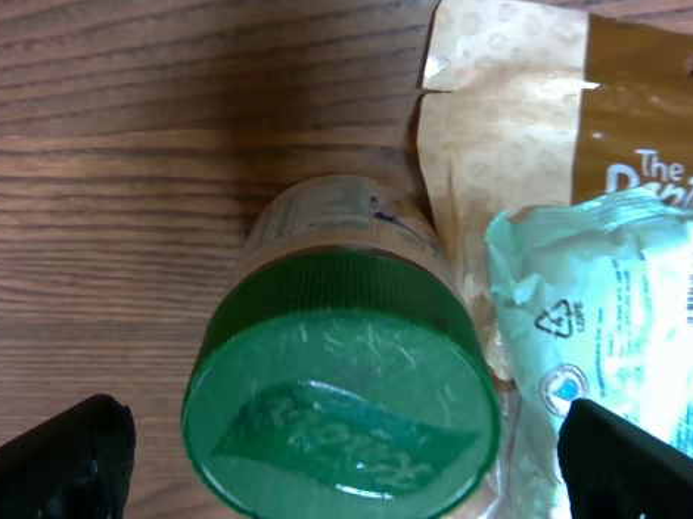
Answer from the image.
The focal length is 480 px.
**For someone facing the camera, would it be right to tell them the jar is on their left compared to the small green packet @ column 630, row 276?**
No

**As the camera sees it, on which side, left or right, is the small green packet @ column 630, row 276 free to be touched without a sideways swipe also catching the jar?**
Right

**Suppose the image is rotated 180 degrees. Which of the small green packet @ column 630, row 276 or the jar would end up nearer the top edge?**
The jar

